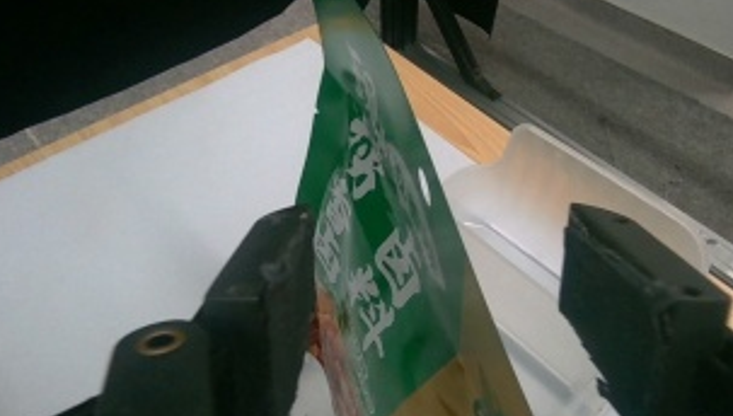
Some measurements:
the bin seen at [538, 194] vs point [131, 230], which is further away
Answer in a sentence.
In this photo, of the bin seen at [538, 194] and point [131, 230], the more distant one is point [131, 230].

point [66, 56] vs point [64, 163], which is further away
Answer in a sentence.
In this photo, of point [66, 56] and point [64, 163], the more distant one is point [66, 56].

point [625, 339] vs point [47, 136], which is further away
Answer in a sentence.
In this photo, of point [625, 339] and point [47, 136], the more distant one is point [47, 136].

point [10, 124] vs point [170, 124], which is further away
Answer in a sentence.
In this photo, of point [10, 124] and point [170, 124], the more distant one is point [10, 124].

